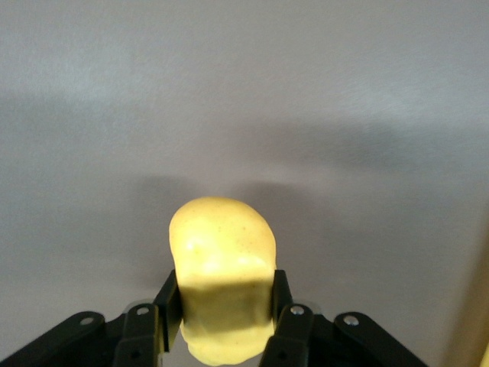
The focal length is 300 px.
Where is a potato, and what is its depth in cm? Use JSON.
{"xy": [221, 251], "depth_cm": 13.3}
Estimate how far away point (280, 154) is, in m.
0.210
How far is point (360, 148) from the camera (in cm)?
20.9
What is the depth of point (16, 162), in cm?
21.2
